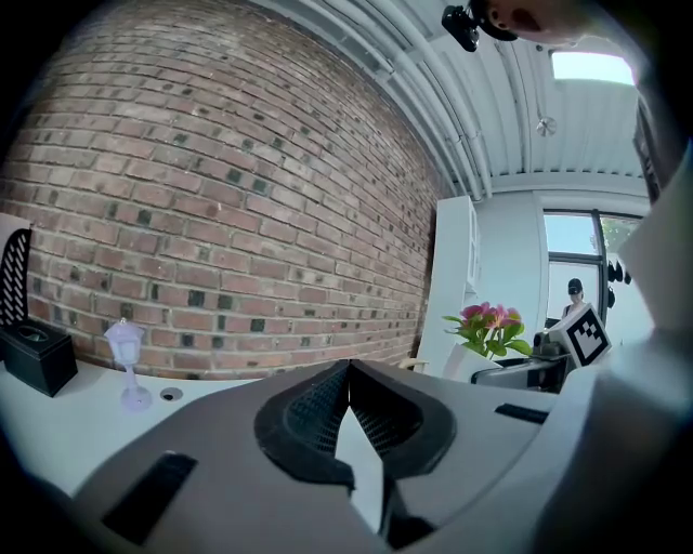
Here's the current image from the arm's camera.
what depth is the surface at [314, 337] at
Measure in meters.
I'd say 0.587 m.
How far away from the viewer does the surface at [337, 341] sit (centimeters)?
Somewhere near 66.1 cm.
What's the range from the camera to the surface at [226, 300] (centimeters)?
Its depth is about 39.1 cm.
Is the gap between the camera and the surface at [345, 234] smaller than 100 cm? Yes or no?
Yes
